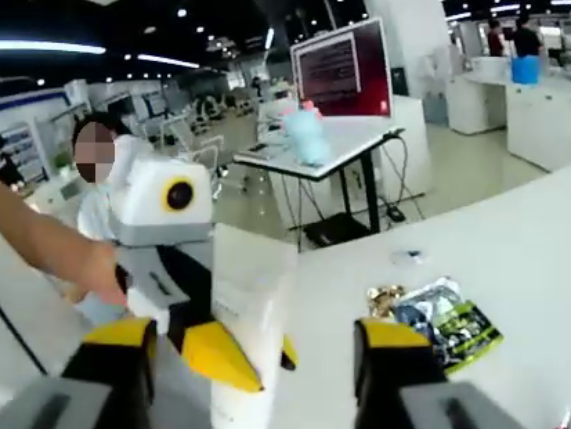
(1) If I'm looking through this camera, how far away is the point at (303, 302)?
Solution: Close to 46.0cm.
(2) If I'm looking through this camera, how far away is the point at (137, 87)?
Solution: Close to 444.1cm.
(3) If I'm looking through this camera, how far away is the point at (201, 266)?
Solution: Close to 20.1cm.
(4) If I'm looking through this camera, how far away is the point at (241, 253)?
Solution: Close to 14.6cm.
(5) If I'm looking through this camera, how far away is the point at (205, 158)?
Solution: Close to 283.0cm.
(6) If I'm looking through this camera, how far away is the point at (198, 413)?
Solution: Close to 29.4cm.
